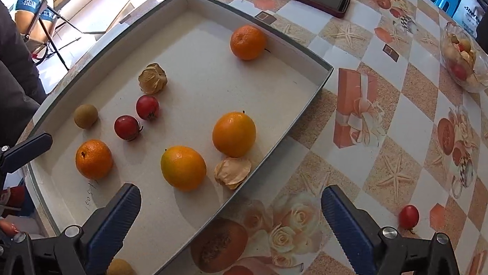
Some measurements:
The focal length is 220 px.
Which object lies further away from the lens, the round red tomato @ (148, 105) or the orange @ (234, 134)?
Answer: The round red tomato
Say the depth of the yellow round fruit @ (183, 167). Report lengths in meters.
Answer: 0.155 meters
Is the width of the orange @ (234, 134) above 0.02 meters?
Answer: Yes
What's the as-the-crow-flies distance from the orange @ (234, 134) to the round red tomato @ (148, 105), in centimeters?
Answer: 8.6 centimeters
